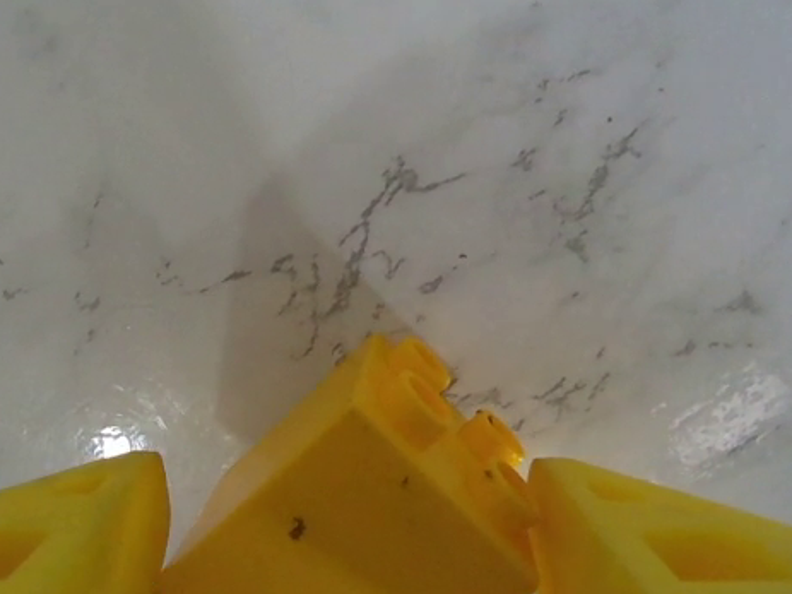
Question: How far do the arm's fingertips sit from the yellow lego @ 363,528? [cm] Format: JSON
Answer: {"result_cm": 1.3}

